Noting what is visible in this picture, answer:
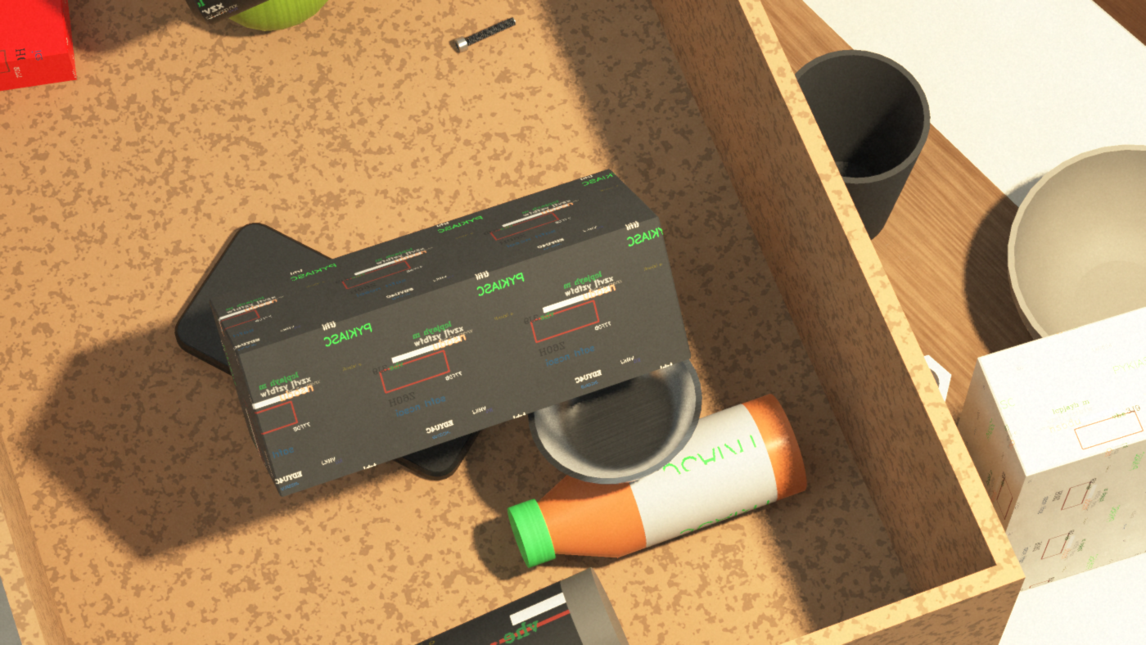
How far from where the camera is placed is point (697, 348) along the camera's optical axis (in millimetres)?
1488

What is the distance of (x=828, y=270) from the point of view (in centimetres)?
138.2

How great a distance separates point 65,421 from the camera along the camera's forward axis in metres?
1.474

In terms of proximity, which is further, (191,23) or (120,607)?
(191,23)

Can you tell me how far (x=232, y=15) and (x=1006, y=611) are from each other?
47.2 centimetres

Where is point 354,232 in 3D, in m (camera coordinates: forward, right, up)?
(1.515, -0.109, 0.045)

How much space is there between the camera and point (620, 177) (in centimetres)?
152.6

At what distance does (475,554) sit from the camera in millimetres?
1445

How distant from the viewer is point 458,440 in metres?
1.460

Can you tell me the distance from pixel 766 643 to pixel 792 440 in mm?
97

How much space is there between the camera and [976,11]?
5.141 feet

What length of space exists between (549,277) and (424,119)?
0.224m

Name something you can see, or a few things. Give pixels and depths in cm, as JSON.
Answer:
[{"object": "bowl", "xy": [621, 426], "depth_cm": 141.9}, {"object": "box", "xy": [451, 330], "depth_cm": 133.7}]

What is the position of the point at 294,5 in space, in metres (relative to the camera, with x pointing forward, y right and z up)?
(1.514, -0.139, 0.158)

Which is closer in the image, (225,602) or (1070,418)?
(1070,418)

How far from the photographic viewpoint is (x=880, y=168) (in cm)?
151.3

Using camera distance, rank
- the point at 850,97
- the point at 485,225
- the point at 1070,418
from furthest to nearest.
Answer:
the point at 850,97 > the point at 485,225 > the point at 1070,418

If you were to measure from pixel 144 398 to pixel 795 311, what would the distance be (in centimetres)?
32.0
